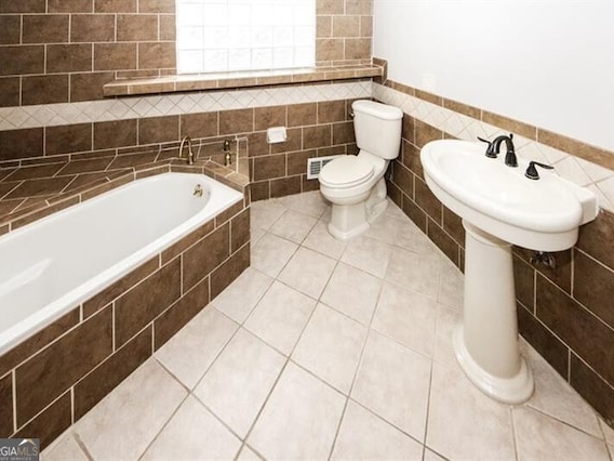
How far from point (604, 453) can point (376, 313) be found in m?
0.99

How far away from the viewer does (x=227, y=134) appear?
282cm

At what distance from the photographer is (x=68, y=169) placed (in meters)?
2.29

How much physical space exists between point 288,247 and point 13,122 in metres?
1.86

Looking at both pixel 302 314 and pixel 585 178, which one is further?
pixel 302 314

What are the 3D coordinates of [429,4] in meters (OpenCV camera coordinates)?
(0.75, -1.37, 2.17)

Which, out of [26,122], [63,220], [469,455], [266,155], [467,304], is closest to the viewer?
[469,455]

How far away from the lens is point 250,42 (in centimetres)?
276

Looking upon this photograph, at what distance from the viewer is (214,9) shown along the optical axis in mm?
2606

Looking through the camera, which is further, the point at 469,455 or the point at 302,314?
the point at 302,314

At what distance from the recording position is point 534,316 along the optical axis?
63.1 inches

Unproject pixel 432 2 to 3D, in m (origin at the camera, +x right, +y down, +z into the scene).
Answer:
(0.75, -1.36, 2.13)

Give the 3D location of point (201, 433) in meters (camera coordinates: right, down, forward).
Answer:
(-0.38, 0.73, 1.31)

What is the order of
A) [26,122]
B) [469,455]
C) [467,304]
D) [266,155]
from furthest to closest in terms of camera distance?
[266,155] → [26,122] → [467,304] → [469,455]

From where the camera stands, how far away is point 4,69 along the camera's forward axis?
2197mm

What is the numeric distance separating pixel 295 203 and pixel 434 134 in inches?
50.1

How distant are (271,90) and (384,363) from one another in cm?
220

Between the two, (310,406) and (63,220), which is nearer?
(310,406)

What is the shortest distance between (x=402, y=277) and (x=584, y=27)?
1402 mm

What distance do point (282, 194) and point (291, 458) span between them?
2233 mm

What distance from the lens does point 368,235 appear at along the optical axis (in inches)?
103

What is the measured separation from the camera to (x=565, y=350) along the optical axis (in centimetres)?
144

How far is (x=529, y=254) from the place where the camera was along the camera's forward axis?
1.57m
